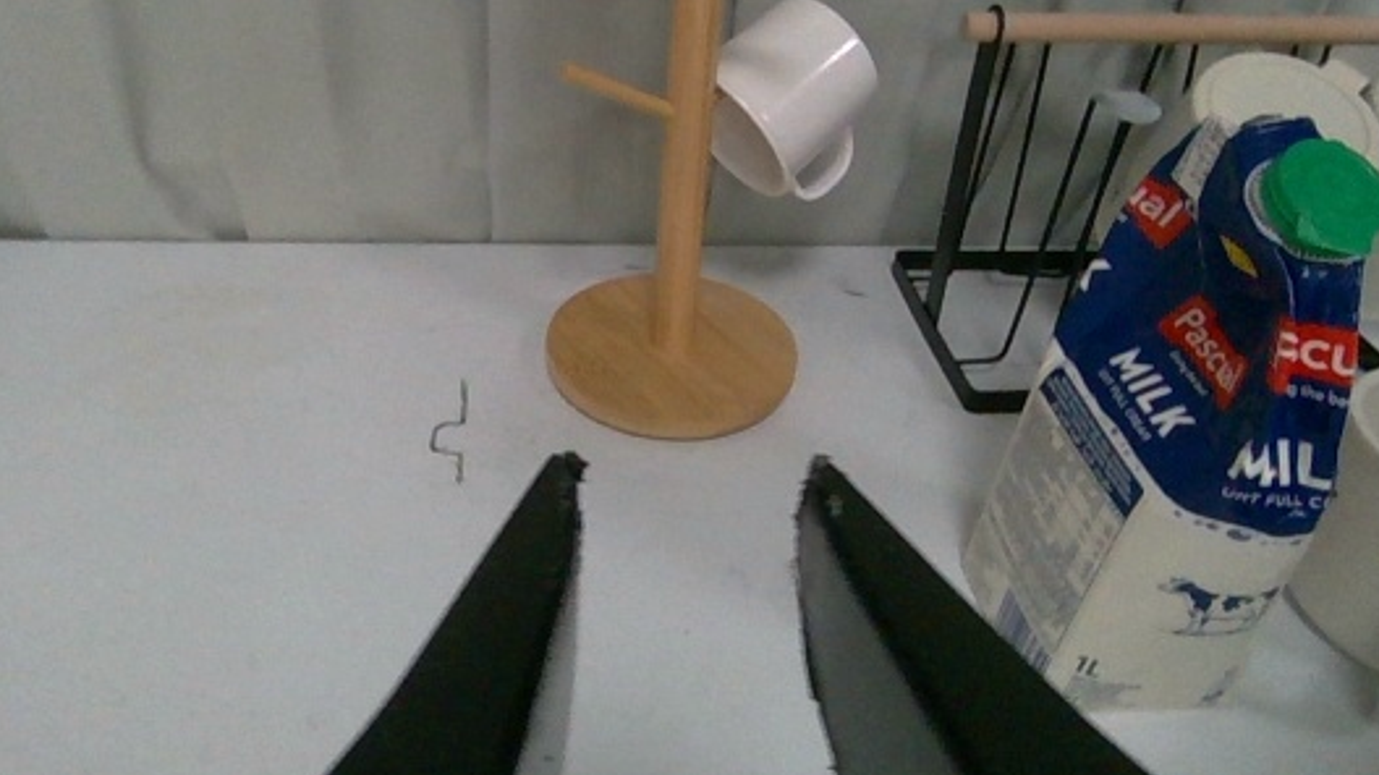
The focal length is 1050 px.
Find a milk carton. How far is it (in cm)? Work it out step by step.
Pixel: (1178, 414)
Edge pixels: (1054, 326), (1340, 443)
Apparent span = √((1340 − 1054)² + (443 − 326)²) = 309 px
Real span ≈ 9.7 cm
Depth = focal length × real span ÷ apparent span = 1050 × 9.7 ÷ 309 = 33.0 cm
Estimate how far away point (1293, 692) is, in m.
0.367
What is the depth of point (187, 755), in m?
0.340
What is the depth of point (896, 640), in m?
0.075
